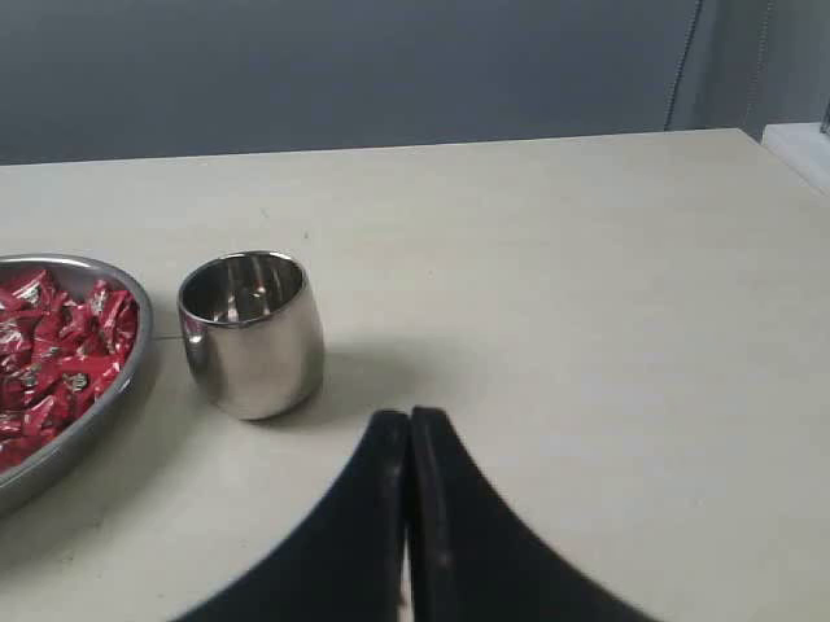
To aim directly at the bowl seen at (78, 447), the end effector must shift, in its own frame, down.
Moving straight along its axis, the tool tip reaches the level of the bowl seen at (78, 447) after 17.1cm.
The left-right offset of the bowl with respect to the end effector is 16.3cm left.
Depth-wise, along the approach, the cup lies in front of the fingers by 18.7cm.
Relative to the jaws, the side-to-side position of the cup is 7.6cm left.
